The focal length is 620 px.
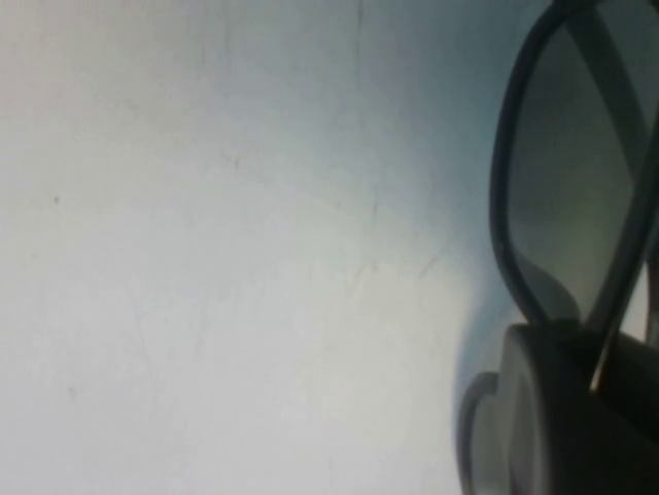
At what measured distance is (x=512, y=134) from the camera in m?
0.132

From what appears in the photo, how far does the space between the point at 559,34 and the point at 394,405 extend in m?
0.093

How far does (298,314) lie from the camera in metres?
0.148

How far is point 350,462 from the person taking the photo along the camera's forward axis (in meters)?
0.165

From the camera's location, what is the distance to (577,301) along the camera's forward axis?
0.461 ft

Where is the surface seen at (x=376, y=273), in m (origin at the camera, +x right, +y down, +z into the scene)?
(0.011, 0.003, 0.144)

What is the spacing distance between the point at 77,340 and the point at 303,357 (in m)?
0.054

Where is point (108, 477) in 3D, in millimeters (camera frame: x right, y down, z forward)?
(-58, 57, 166)

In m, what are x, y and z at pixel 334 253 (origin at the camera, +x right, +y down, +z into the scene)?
(0.002, -0.002, 0.142)

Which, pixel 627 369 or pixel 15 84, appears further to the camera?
pixel 15 84

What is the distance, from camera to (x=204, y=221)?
13.9 cm

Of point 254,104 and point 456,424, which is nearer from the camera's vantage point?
point 254,104

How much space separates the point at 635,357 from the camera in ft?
0.331

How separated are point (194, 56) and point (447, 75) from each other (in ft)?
0.167

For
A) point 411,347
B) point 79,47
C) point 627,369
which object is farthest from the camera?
point 411,347

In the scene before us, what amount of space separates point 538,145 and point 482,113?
0.046 ft

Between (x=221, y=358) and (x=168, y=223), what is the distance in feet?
0.119

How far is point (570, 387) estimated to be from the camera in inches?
3.58

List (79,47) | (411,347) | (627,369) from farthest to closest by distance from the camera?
(411,347) → (79,47) → (627,369)

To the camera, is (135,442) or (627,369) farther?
(135,442)

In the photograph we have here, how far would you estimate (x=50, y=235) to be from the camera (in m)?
0.140

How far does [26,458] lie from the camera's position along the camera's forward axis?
0.535ft

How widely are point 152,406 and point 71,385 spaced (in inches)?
0.80
